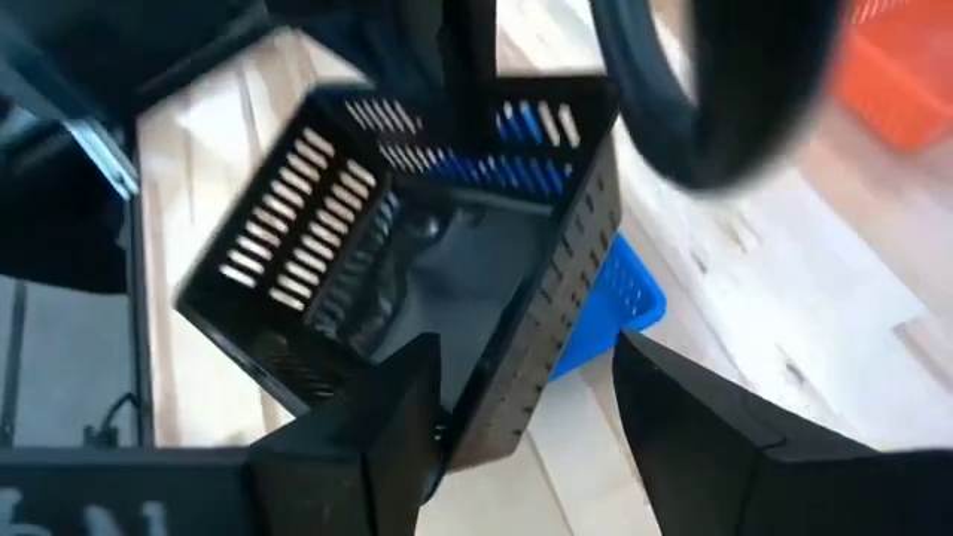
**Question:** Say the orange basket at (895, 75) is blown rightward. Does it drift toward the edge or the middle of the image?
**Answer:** The edge.

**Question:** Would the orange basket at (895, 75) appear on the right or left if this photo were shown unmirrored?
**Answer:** Right.

